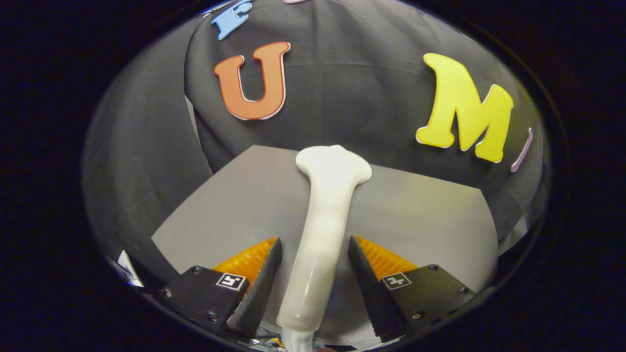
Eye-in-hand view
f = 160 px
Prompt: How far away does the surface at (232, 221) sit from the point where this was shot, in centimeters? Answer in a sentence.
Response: Measured from the camera, the surface at (232, 221) is 14.5 centimeters away.

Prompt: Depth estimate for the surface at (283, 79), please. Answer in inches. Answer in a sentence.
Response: The surface at (283, 79) appears at a camera distance of 13.1 inches.

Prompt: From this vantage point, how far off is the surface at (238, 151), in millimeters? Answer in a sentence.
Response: The surface at (238, 151) has a depth from the camera of 535 millimeters.

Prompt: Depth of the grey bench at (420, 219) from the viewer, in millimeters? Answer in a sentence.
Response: Relative to the camera, the grey bench at (420, 219) sits at a depth of 145 millimeters.

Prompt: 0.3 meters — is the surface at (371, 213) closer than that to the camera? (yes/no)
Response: yes

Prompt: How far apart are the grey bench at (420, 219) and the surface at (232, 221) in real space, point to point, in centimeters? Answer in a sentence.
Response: The segment joining the grey bench at (420, 219) and the surface at (232, 221) has a length of 20.9 centimeters.

